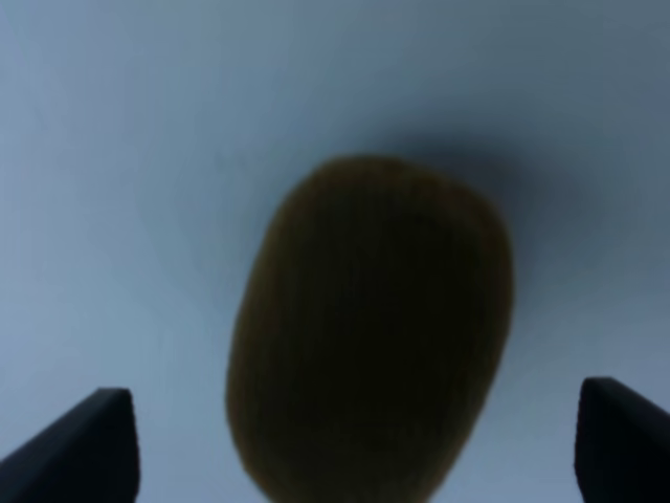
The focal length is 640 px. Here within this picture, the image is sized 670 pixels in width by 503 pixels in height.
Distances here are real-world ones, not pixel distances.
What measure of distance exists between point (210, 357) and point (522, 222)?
104 millimetres

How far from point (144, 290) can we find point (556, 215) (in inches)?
4.89

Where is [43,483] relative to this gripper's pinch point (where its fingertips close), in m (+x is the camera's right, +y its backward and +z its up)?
(-0.045, 0.028, -0.003)

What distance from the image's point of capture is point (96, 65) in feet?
0.565

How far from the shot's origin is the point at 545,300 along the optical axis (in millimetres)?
192

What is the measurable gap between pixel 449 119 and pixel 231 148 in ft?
0.199

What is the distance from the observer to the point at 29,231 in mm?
189

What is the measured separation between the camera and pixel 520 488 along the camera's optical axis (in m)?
0.210

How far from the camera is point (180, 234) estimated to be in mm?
189

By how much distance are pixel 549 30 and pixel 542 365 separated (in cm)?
9.7

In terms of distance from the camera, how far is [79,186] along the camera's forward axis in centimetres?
18.4

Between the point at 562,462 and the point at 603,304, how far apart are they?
0.055m

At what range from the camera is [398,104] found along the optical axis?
0.174 meters

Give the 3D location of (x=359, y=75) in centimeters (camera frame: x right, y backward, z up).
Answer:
(0.6, -17.1, 4.7)

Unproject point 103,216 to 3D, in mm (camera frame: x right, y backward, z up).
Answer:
(-68, -187, 11)

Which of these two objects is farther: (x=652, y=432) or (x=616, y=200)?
(x=616, y=200)

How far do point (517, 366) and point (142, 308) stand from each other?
0.117m

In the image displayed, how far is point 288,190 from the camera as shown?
0.182m

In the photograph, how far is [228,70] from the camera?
0.562 feet

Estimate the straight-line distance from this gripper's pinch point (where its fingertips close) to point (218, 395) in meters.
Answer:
0.098

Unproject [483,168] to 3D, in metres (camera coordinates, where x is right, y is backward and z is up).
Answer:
(0.041, -0.179, 0.024)

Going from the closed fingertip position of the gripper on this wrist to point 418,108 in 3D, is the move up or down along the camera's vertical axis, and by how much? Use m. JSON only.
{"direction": "up", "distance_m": 0.069}

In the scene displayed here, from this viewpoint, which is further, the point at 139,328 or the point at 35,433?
the point at 139,328

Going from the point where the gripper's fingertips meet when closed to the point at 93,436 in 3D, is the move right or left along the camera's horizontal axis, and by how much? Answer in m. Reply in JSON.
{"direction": "left", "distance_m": 0.044}

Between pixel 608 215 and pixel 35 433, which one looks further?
pixel 608 215
